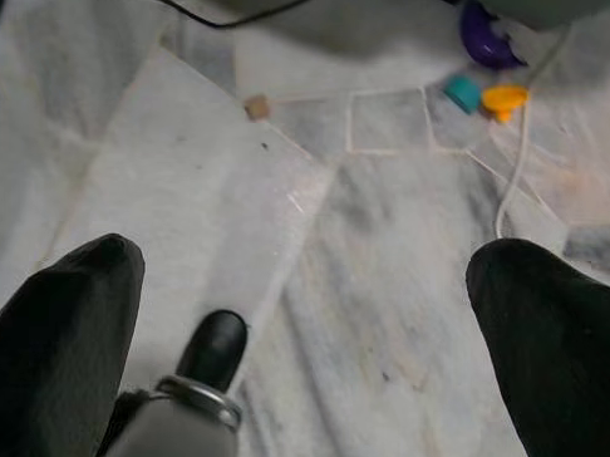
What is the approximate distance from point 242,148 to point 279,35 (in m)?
0.159

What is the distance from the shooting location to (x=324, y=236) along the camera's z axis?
66.6 cm

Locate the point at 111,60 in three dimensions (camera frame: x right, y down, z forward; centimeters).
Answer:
(-25.0, -21.6, 63.2)

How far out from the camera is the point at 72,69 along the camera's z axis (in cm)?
62.4

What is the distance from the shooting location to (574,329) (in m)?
0.071

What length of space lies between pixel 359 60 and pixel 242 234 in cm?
28.0

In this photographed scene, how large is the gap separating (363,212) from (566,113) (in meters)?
0.318

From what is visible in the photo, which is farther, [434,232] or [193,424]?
[434,232]

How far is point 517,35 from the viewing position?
2.329 ft

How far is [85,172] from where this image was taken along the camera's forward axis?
0.621m

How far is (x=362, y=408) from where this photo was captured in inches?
25.94

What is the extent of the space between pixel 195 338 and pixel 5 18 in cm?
47.4

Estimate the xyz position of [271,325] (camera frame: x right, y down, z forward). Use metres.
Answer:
(-0.044, 0.126, 0.649)

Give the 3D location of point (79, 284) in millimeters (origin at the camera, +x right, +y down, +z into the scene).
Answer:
(-34, 8, 73)

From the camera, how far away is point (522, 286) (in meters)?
0.085

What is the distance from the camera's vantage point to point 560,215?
709 mm

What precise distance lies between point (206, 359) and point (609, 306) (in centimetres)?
58.6

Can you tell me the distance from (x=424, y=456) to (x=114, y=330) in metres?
0.676

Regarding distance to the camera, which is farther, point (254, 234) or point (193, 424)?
point (254, 234)

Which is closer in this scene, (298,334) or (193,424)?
(193,424)

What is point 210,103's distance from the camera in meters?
0.649
